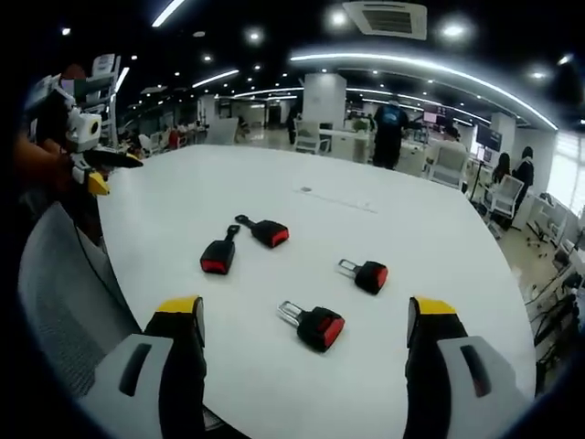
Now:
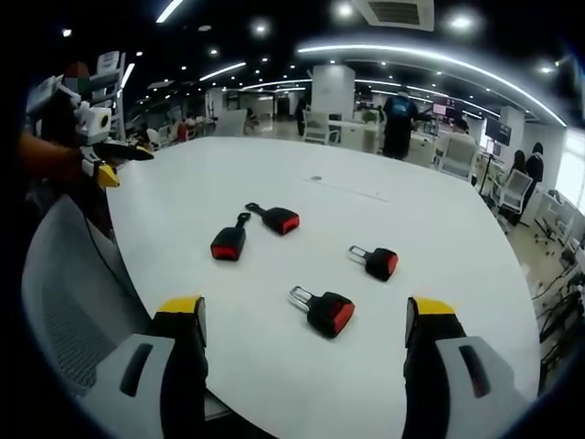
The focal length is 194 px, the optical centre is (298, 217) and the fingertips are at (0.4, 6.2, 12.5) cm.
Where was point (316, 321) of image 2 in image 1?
[306, 335]
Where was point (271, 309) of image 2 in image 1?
[262, 323]
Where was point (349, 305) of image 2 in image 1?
[339, 319]
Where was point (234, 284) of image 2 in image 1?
[224, 298]
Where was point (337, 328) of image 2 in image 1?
[327, 343]
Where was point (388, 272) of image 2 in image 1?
[378, 285]
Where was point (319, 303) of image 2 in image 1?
[309, 317]
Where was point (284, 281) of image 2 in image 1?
[274, 294]
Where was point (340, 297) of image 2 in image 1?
[330, 312]
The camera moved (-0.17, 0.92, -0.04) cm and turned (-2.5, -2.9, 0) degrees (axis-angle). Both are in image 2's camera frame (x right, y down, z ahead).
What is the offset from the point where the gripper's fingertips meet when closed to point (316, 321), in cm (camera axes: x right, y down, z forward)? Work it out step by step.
In image 1: (306, 335)
Lens distortion: too large to triangulate
Depth by eye ≈ 21.1 cm
Right of the camera ≈ 2.2 cm
Down from the camera ≈ 12.7 cm
Offset = (right, down, depth) − fingertips = (2.2, 12.7, 21.1) − (0.4, 6.2, 12.5) = (1.8, 6.5, 8.6) cm
Would closing now pinch that exact spot? no
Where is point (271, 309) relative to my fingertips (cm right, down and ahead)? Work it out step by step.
In image 1: (262, 323)
Lens distortion: too large to triangulate
Depth by eye ≈ 24.4 cm
Right of the camera ≈ -3.6 cm
Down from the camera ≈ 12.7 cm
Offset = (right, down, depth) − fingertips = (-3.6, 12.7, 24.4) − (0.4, 6.2, 12.5) = (-4.0, 6.5, 11.9) cm
Would closing now pinch that exact spot? no
